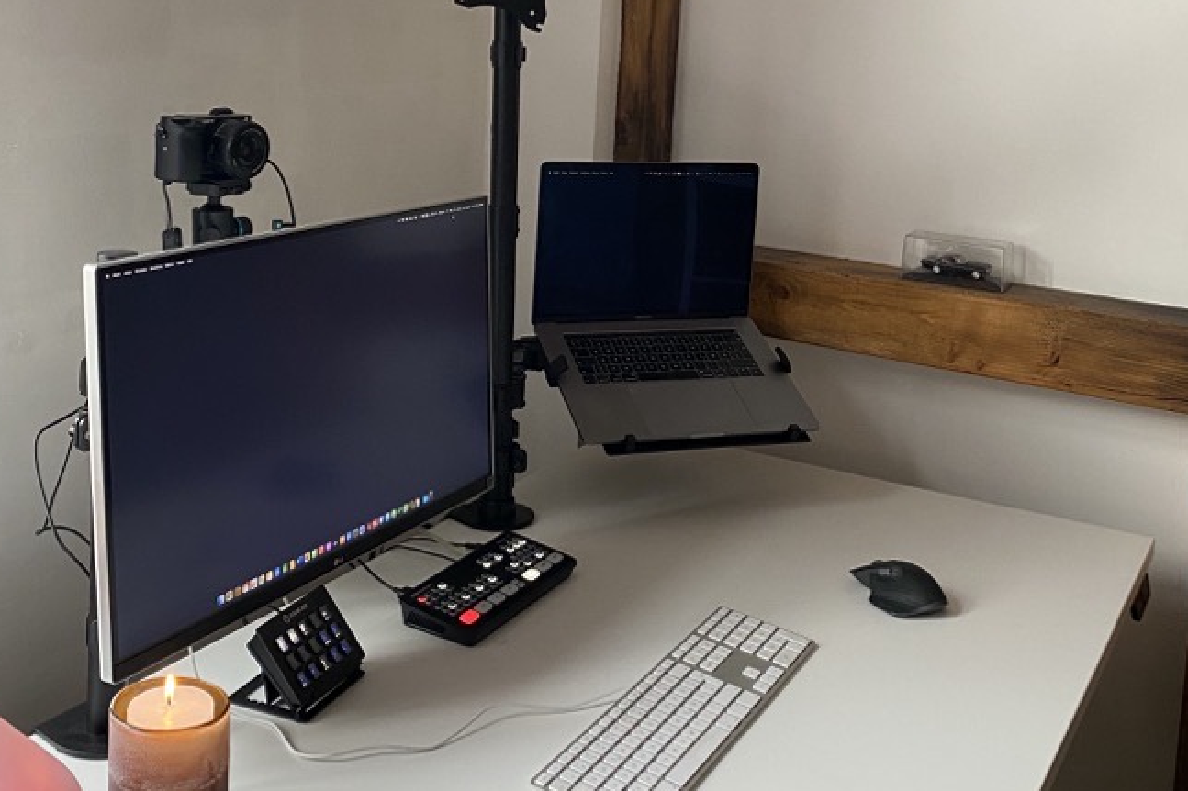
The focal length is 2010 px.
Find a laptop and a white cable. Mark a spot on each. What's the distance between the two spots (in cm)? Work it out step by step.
Laptop: pixel (658, 307), depth ≈ 242.8 cm
White cable: pixel (443, 742), depth ≈ 173.3 cm
Offset across the image ≈ 39.5 cm
Depth offset = 242.8 - 173.3 = 69.5 cm
Straight-line distance = √(offset across the image² + depth offset²) = √(39.5² + 69.5²) = 79.9 cm
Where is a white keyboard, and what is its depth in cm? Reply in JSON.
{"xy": [674, 724], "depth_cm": 177.2}
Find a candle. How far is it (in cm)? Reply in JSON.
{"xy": [168, 771], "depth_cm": 154.4}
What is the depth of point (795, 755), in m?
1.75
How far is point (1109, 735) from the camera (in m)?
2.47
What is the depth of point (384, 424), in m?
1.90
